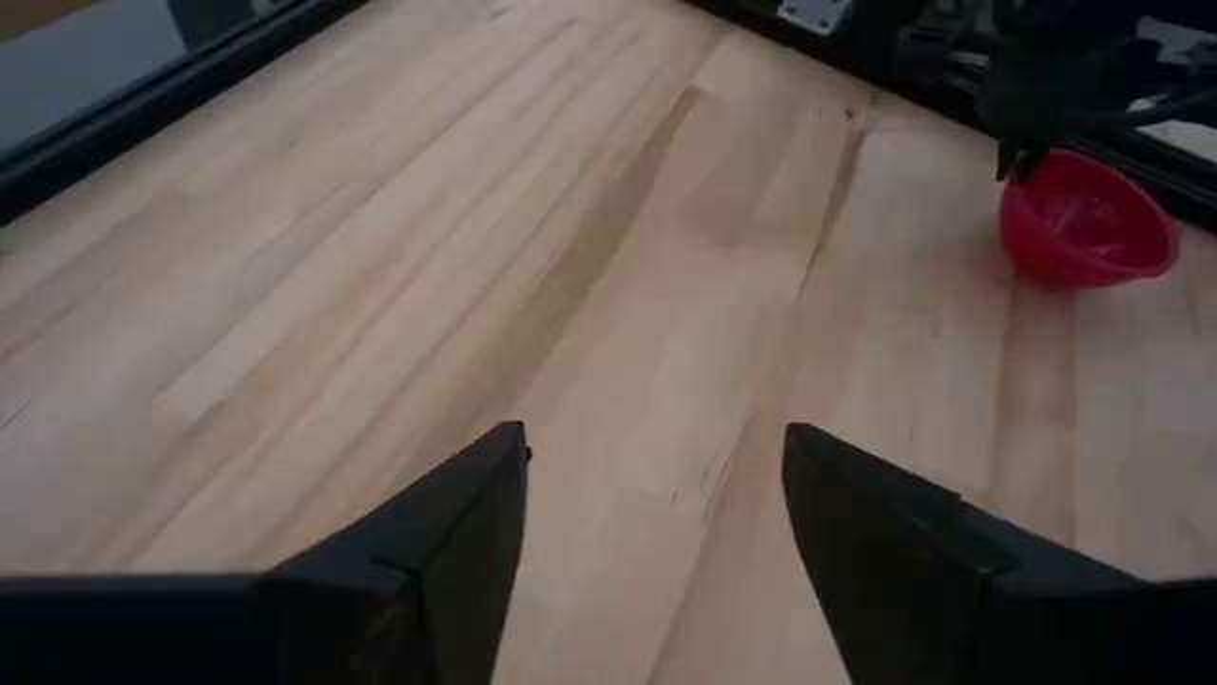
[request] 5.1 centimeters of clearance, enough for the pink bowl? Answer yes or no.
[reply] No
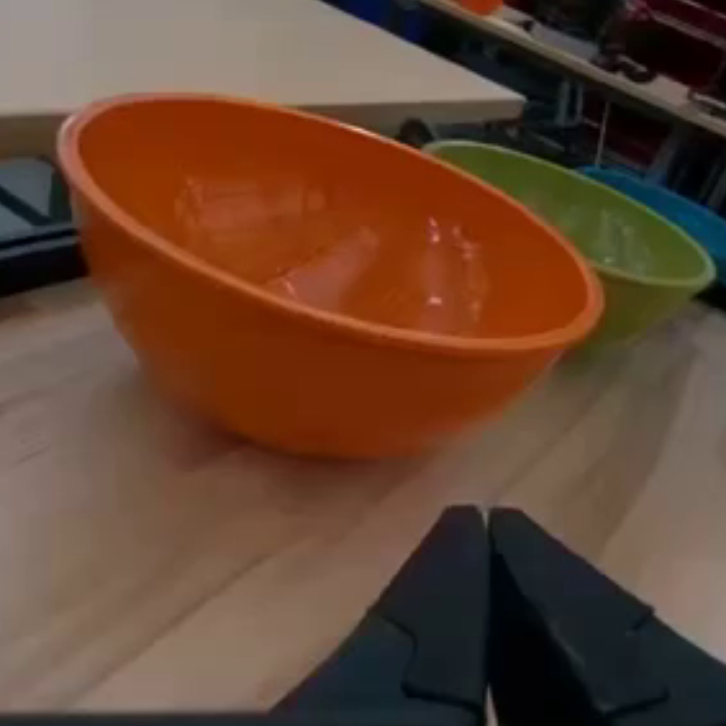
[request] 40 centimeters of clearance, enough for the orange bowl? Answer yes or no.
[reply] Yes
